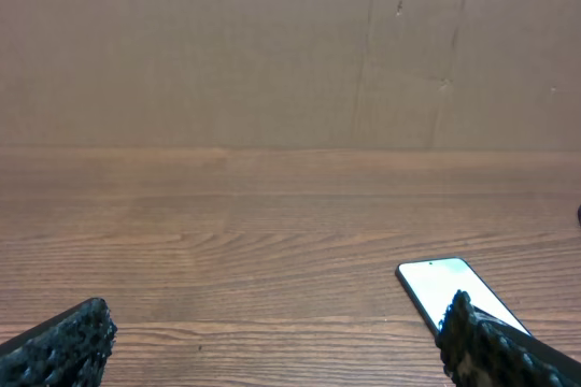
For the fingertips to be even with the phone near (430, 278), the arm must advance 8 inches.
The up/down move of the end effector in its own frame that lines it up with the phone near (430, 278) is 6 inches down.
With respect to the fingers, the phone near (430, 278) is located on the right.
